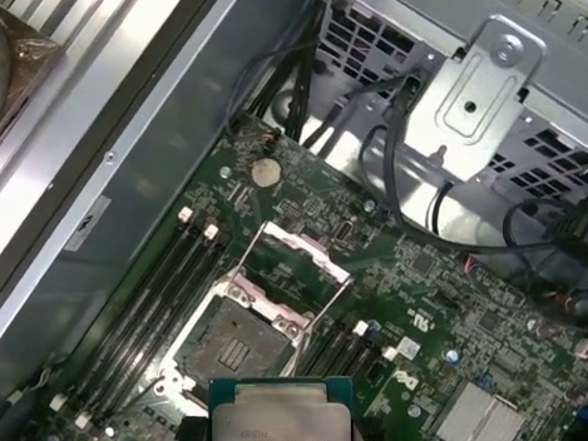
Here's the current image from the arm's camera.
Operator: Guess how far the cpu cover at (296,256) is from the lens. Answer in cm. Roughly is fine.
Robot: 34 centimeters
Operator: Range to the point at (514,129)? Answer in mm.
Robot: 301 millimeters
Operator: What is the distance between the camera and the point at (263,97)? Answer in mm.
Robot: 365 millimeters
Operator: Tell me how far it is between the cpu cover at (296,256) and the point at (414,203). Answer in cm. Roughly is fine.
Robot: 9 centimeters
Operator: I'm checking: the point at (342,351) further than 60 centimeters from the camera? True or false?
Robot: False
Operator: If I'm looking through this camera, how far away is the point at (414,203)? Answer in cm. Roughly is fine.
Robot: 36 centimeters
